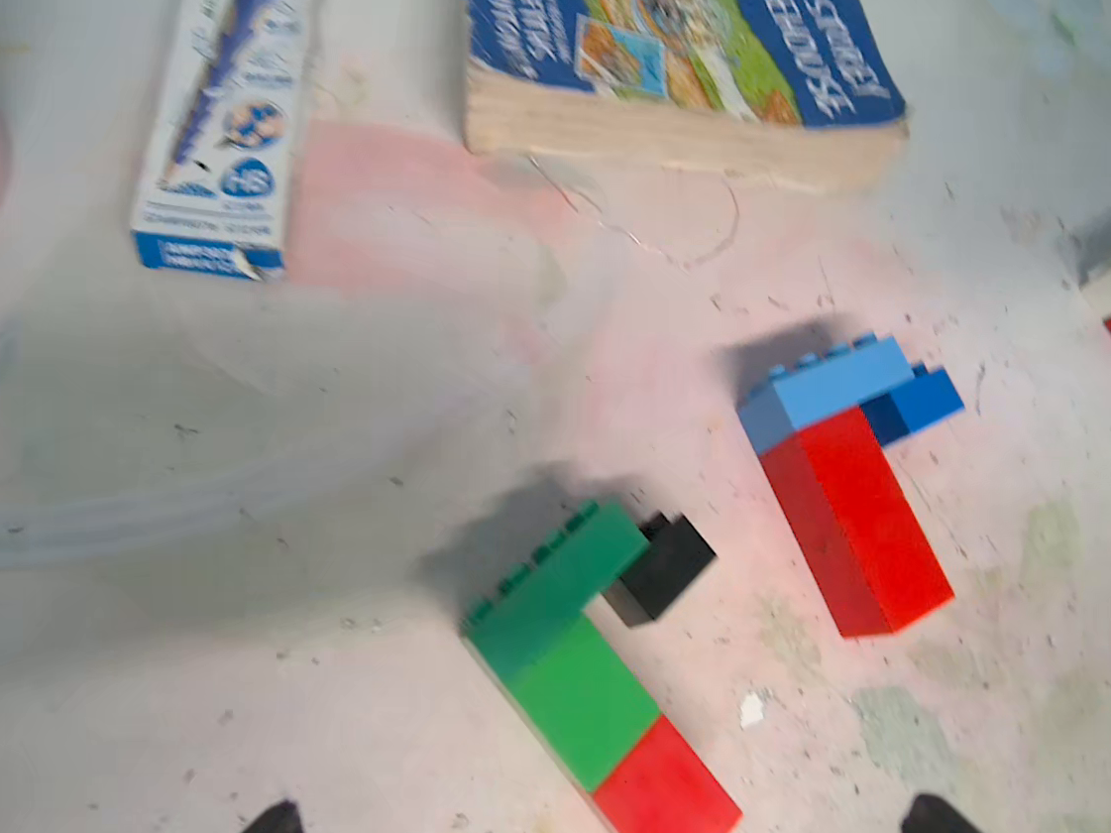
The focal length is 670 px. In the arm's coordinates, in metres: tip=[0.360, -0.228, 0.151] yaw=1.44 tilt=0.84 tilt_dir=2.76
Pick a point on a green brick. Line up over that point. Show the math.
Green brick: at (589, 707)
Going straight down, the gripper lands at: (490, 736)
Gap right in the image: about 0.027 m
Gap up in the image: about 0.009 m
Image right, in the arm's axes = (cos(yaw), sin(yaw)) = (cos(1.44), sin(1.44)) = (0.130, 0.991)
Image up, in the arm's axes = (-sin(yaw), cos(yaw)) = (-0.991, 0.130)
Move = gap right * image right + gap up * image up = 0.027 * (0.130, 0.991) + 0.009 * (-0.991, 0.130) = (-0.005, 0.028) m
New position = tip + move = (0.360, -0.228) + (-0.005, 0.028) = (0.355, -0.200) m
Length of the move = sqrt((-0.005)^2 + 0.028^2) = 0.028 m
Lined up to begin with (within 0.02 m)? 0.028 >= 0.02, so no
